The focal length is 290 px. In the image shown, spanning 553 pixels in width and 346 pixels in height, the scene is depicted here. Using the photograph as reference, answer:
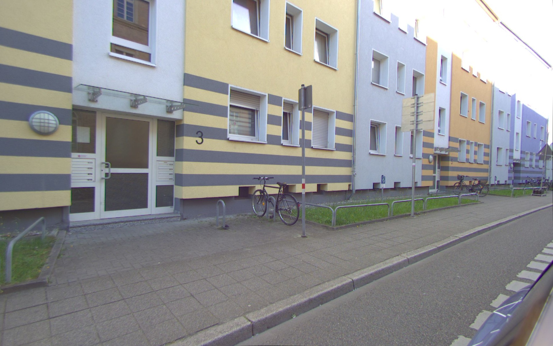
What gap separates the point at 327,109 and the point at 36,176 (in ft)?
27.2

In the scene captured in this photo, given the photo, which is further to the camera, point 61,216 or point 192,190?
point 192,190

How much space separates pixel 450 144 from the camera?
54.2ft

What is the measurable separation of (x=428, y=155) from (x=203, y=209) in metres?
12.5

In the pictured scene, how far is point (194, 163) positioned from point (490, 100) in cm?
2261

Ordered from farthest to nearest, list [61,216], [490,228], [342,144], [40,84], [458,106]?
[458,106]
[342,144]
[490,228]
[61,216]
[40,84]

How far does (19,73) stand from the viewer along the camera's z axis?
4.63 m

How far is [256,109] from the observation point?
27.5ft

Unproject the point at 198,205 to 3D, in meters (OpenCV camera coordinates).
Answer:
(-1.81, 0.84, 6.95)

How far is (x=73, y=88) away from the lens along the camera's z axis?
5.08m

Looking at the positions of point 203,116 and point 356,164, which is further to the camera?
point 356,164

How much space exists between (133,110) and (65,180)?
1765 mm

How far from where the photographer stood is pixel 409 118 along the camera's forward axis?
8674 millimetres

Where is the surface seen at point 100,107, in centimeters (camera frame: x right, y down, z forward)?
(-333, -116, 554)

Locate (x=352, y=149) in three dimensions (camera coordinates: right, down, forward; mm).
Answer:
(3001, -726, 10834)

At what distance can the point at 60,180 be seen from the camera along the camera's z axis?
198 inches

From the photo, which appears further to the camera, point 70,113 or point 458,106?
point 458,106

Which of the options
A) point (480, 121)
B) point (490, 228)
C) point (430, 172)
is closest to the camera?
point (490, 228)

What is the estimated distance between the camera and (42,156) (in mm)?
4878

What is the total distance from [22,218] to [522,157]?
32712mm

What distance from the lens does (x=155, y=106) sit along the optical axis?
6.15 meters

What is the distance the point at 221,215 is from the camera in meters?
7.23

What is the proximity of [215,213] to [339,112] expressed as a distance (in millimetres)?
5791
